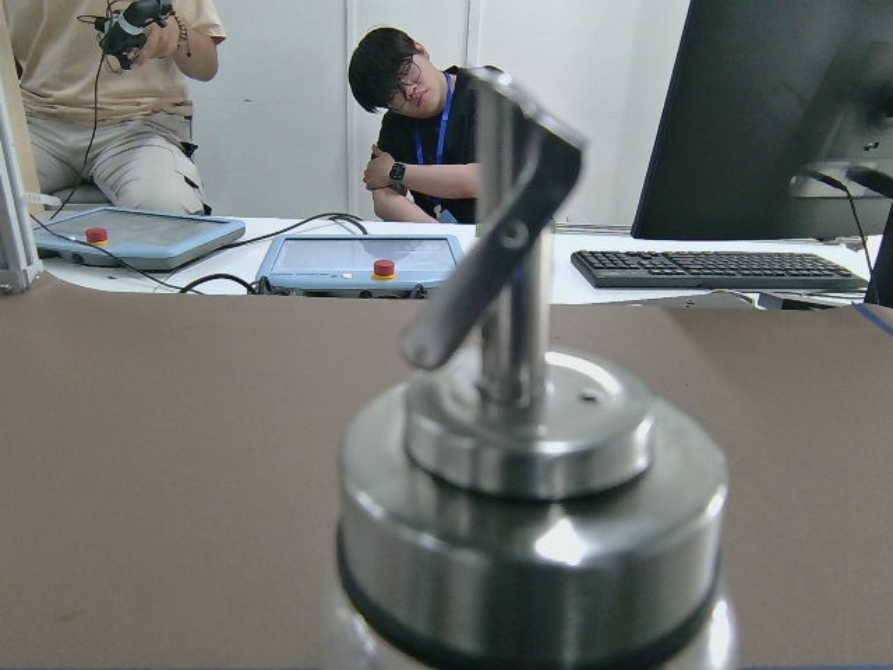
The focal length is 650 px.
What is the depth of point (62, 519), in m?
0.317
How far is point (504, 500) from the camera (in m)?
0.138
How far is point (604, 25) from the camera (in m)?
2.272
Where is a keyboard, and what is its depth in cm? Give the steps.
Pixel: (743, 271)
Edges: (578, 268), (850, 272)
Span in pixels = √((850 − 578)² + (272 − 268)²) = 272 px
Physical span ≈ 43.7 cm
Distance = focal length × physical span ÷ span in pixels = 650 × 43.7 ÷ 272 = 104.4 cm
